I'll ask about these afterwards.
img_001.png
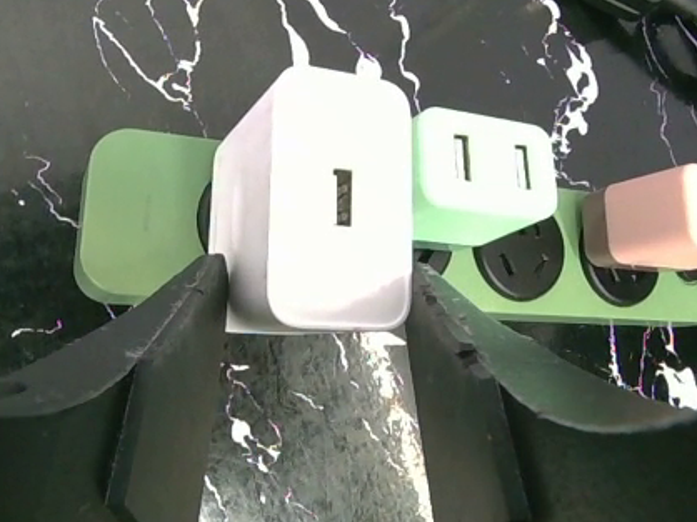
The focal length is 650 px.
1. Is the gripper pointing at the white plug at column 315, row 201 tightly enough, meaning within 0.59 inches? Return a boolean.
false
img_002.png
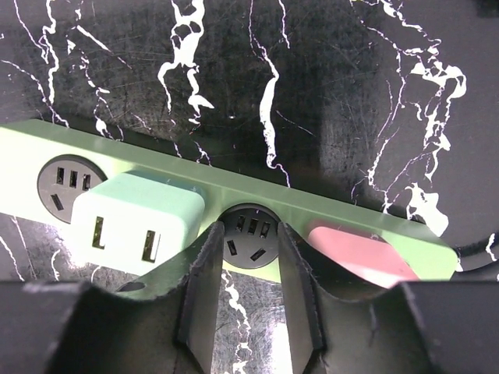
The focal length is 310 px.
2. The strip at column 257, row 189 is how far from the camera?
6.1 inches from the camera.
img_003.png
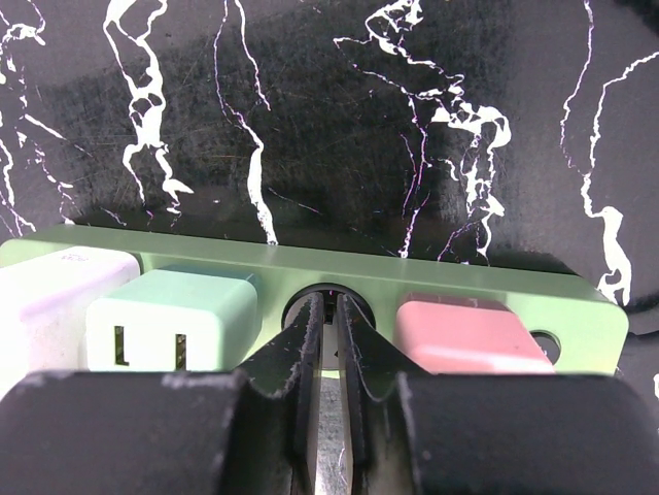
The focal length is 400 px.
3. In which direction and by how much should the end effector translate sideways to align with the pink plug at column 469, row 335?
1.6 inches to the right or so.
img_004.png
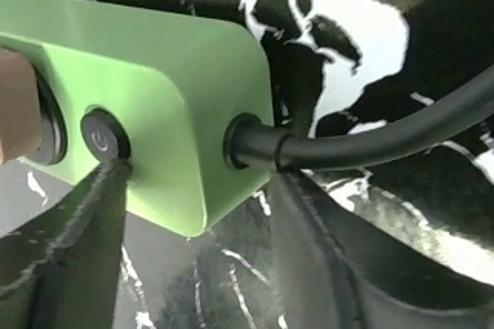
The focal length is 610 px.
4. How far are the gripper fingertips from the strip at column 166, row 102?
The strip at column 166, row 102 is 1.2 inches away.
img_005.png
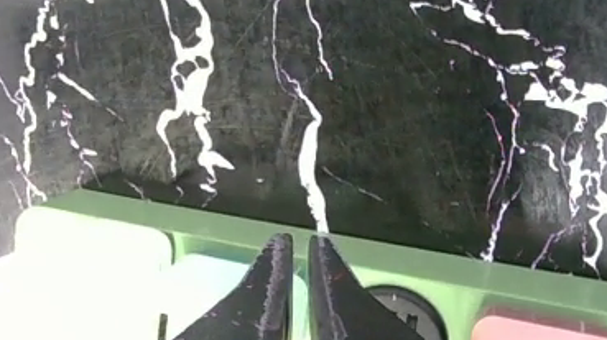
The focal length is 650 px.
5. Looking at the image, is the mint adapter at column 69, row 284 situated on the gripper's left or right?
Left, no doubt.
